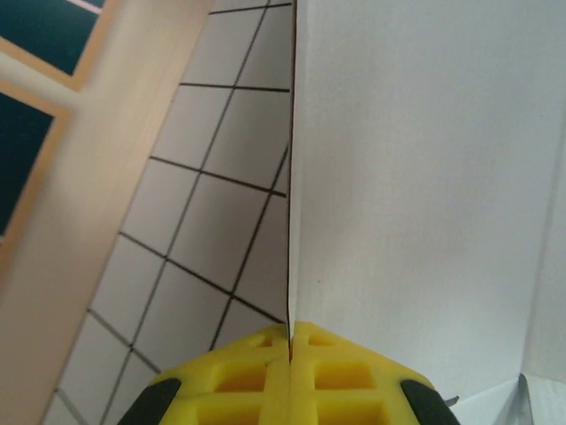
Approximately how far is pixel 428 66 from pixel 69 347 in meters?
0.472

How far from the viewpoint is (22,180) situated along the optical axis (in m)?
0.335

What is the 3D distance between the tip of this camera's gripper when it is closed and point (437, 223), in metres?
0.080

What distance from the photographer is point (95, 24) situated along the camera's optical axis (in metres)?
0.350

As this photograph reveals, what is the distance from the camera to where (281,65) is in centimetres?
35.3

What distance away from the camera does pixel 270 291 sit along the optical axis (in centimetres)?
29.3

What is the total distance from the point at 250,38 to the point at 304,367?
39.5cm

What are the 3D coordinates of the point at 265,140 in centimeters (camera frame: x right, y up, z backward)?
(-1.5, 7.2, -33.9)

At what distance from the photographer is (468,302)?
153mm

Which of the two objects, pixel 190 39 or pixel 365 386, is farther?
pixel 190 39

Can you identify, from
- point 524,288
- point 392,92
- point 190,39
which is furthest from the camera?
point 190,39

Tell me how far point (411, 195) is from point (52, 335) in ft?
1.420

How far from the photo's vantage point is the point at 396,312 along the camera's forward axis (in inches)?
5.29

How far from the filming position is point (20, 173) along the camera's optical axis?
0.333 m

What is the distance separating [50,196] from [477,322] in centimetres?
39.0

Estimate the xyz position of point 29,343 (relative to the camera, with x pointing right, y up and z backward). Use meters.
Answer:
(-0.275, -0.140, -0.378)

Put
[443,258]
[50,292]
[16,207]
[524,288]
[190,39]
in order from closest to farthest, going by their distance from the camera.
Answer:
1. [443,258]
2. [524,288]
3. [16,207]
4. [50,292]
5. [190,39]

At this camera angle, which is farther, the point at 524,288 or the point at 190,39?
the point at 190,39

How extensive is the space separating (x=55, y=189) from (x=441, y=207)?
0.373m

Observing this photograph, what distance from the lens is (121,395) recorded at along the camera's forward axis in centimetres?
35.5

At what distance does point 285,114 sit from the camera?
0.334 m

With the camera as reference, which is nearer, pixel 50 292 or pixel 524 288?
pixel 524 288

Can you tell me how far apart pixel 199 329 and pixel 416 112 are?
27.4 centimetres

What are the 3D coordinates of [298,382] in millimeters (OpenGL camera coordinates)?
(3, -30, -62)

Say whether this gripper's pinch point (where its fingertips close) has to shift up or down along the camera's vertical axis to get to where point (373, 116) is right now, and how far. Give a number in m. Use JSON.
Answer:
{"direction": "up", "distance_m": 0.067}

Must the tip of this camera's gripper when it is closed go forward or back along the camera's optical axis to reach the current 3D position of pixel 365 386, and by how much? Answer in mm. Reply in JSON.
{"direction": "back", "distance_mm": 27}

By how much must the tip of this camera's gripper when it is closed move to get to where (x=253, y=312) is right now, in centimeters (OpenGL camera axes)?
(-2.5, -4.9, -20.3)
